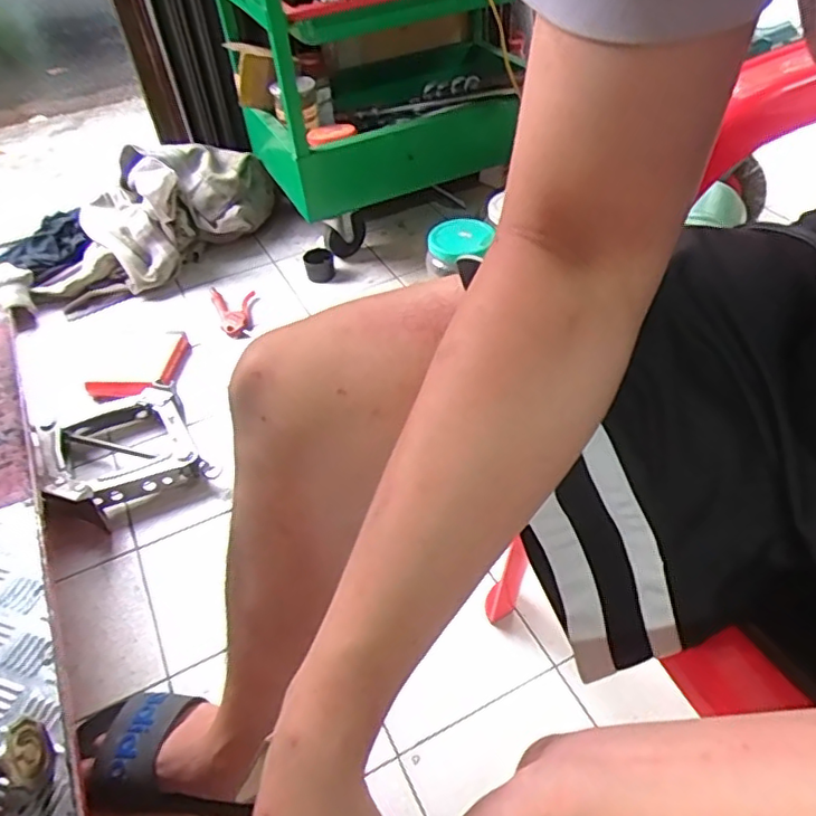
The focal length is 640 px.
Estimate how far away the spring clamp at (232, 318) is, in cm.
122.1
